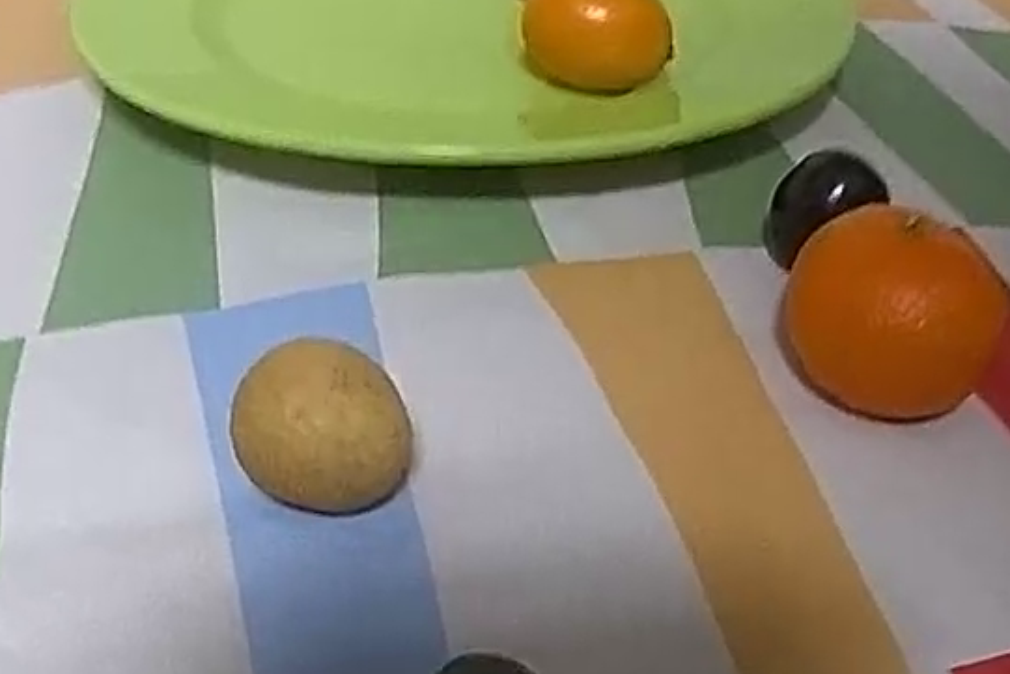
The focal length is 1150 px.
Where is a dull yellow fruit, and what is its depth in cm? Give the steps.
Position in the image: (318, 421)
Edge pixels: (230, 426), (409, 426)
Size in pixels = 409 − 230 = 179 px
Real size ≈ 2.8 cm
Distance from the camera = focal length × real size ÷ size in pixels = 1150 × 2.8 ÷ 179 = 18.0 cm
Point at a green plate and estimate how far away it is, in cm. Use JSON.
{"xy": [318, 8], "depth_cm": 31.1}
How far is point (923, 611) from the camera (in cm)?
17.0
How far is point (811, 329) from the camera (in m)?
0.193
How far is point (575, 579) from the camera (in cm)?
17.6
